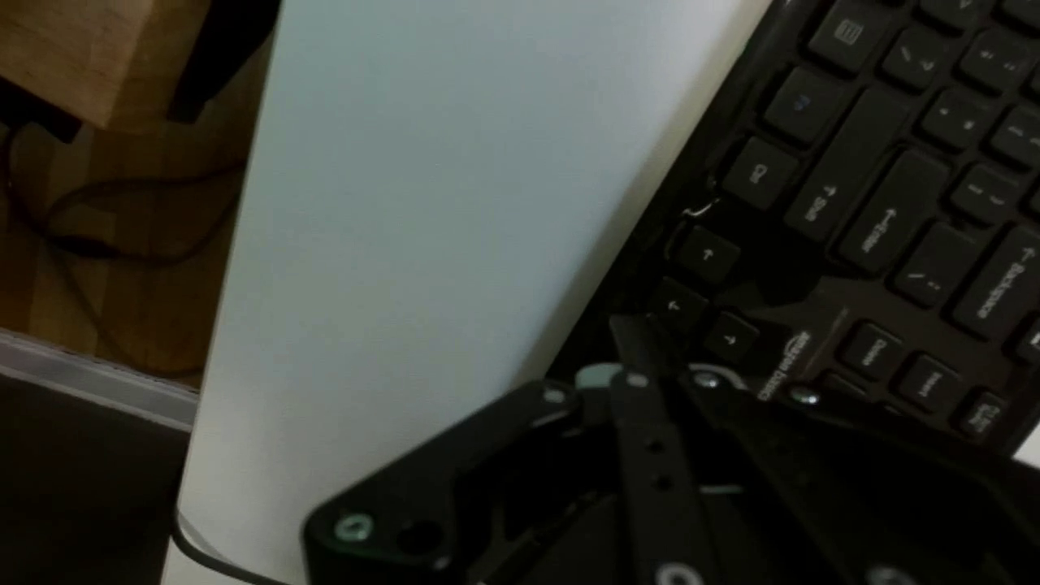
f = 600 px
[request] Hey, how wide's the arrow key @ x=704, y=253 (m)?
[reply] Best guess: 0.017 metres.
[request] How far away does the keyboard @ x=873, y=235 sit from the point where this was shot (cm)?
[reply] 18.1 centimetres.
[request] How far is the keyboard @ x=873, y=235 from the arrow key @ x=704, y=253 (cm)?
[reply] approx 5.0 centimetres
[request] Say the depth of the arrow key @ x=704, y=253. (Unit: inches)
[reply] Close to 7.5 inches.
